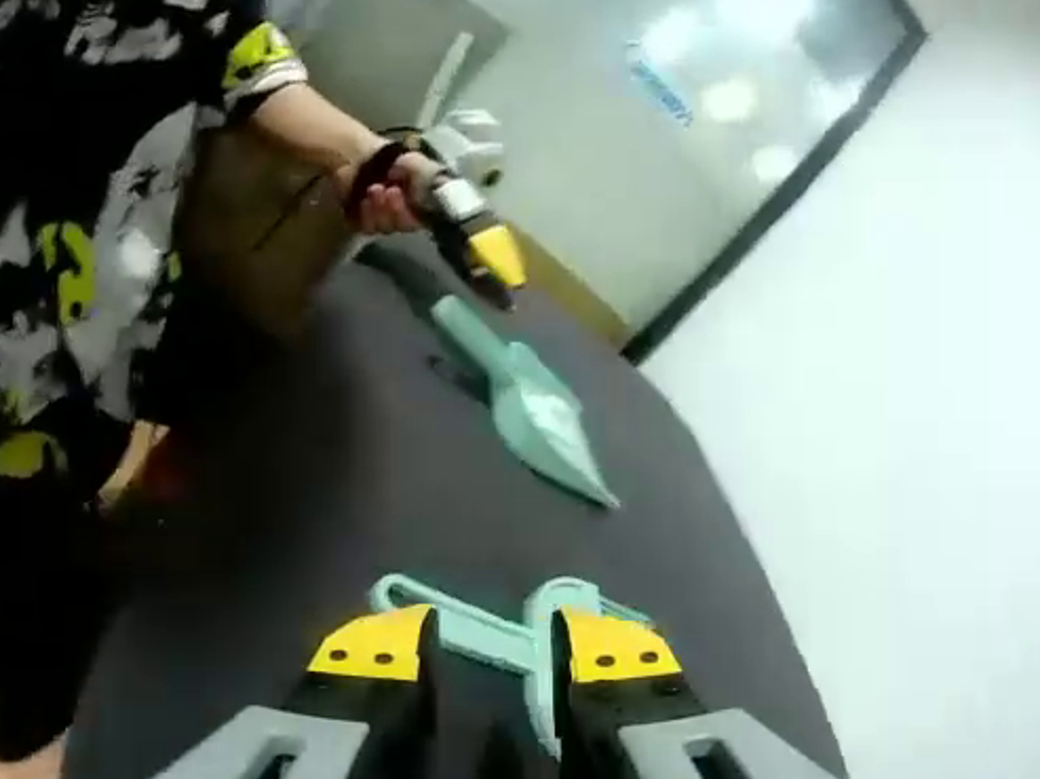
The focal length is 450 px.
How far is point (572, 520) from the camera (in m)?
0.307
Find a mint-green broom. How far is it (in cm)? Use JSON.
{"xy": [494, 628], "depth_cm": 17.7}
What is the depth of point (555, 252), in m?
1.060
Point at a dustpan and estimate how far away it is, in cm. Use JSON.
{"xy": [534, 412], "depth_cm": 34.3}
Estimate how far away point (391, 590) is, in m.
0.162
